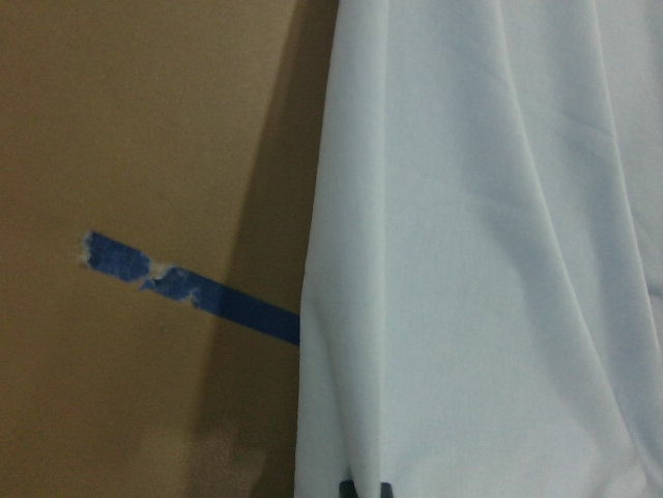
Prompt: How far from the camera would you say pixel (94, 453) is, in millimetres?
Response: Approx. 141 millimetres

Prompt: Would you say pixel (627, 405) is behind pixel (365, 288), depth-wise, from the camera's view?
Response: Yes

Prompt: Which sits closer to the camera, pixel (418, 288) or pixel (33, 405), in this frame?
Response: Pixel (33, 405)

